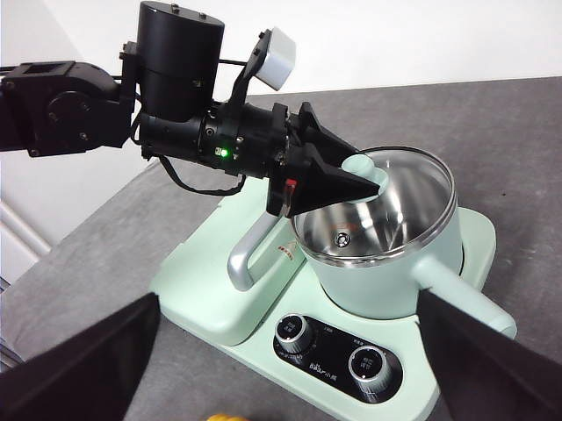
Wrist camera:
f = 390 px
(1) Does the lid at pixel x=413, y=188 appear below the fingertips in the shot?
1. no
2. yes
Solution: 1
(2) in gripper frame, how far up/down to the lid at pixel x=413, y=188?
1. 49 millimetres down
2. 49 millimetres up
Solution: 1
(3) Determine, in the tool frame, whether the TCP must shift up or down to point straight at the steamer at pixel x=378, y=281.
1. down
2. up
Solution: 1
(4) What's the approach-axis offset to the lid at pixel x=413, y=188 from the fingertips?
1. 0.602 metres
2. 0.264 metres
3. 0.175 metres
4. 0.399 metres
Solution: 2
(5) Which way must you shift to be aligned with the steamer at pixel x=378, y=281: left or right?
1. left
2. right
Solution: 2
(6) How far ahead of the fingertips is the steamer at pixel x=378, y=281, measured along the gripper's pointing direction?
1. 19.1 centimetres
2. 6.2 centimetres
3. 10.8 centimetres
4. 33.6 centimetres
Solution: 1
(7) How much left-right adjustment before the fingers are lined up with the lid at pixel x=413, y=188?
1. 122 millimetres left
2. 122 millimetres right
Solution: 2
